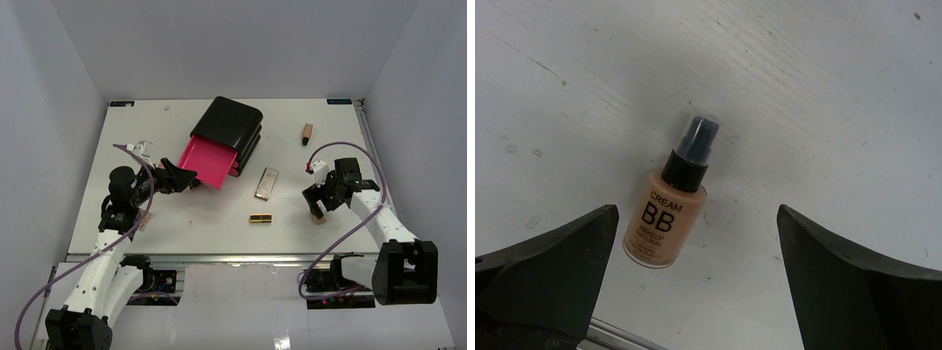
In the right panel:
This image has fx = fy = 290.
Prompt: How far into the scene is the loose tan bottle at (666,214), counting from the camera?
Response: About 15.7 centimetres.

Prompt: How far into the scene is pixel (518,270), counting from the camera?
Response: About 7.1 centimetres.

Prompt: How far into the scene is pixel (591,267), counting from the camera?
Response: About 11.6 centimetres.

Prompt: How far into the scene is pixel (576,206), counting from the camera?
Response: About 19.2 centimetres.

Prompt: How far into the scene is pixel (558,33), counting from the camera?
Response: About 15.1 centimetres.

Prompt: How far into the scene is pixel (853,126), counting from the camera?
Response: About 17.9 centimetres.

